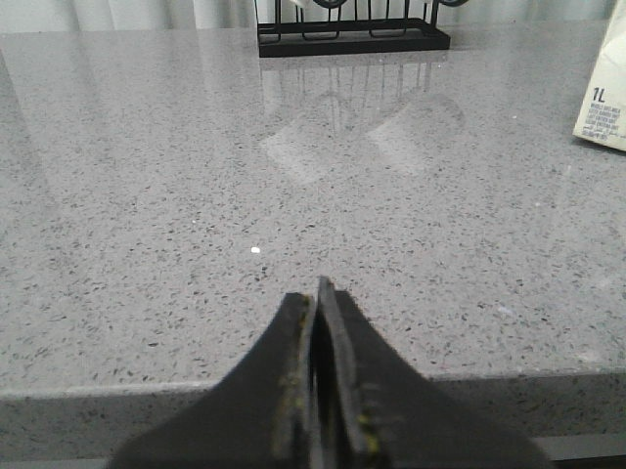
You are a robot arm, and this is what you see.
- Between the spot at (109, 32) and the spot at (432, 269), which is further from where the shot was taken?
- The spot at (109, 32) is more distant.
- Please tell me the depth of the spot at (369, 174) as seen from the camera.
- Somewhere near 0.300m.
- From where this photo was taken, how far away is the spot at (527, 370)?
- Maybe 0.172m.
